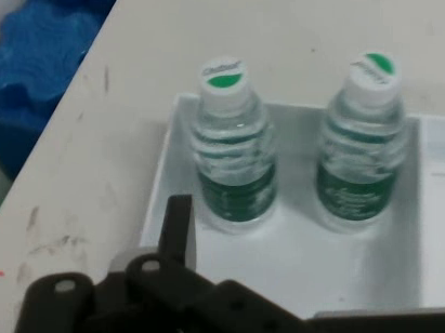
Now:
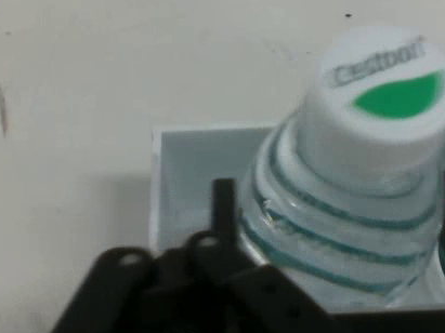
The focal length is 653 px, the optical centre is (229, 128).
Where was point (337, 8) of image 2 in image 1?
[307, 44]
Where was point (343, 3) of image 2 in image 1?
[312, 42]
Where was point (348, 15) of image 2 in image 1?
[312, 50]
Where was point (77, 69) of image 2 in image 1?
[149, 62]
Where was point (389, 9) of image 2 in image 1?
[338, 48]
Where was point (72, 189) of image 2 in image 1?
[136, 126]
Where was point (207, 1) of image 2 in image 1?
[231, 32]
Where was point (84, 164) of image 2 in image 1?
[145, 114]
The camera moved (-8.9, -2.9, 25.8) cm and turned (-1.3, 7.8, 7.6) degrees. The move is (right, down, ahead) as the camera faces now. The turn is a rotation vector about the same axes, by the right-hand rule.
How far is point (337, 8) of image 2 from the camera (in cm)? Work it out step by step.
In image 1: (307, 44)
Lens distortion: small
Corrected for the turn = (307, 44) rotated by (1.3, -7.8, -7.6) degrees = (205, 26)
Shift in x = 205 - 337 = -132 px
Pixels from centre = 205 - 229 = -24 px
Depth = (focal length * move right - pixels from centre * move ahead) / shift = (653 * (-8.9) - (-24) * 25.8) / (-132) = (-5811.7 - (-619.2)) / (-132) = -5192.5 / (-132) = 39.3 cm
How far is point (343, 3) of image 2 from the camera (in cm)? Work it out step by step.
In image 1: (312, 42)
Lens distortion: small
Corrected for the turn = (312, 42) rotated by (1.3, -7.8, -7.6) degrees = (210, 23)
Shift in x = 210 - 343 = -133 px
Pixels from centre = 210 - 229 = -19 px
Depth = (focal length * move right - pixels from centre * move ahead) / shift = (653 * (-8.9) - (-19) * 25.8) / (-133) = (-5811.7 - (-490.2)) / (-133) = -5321.5 / (-133) = 40.0 cm
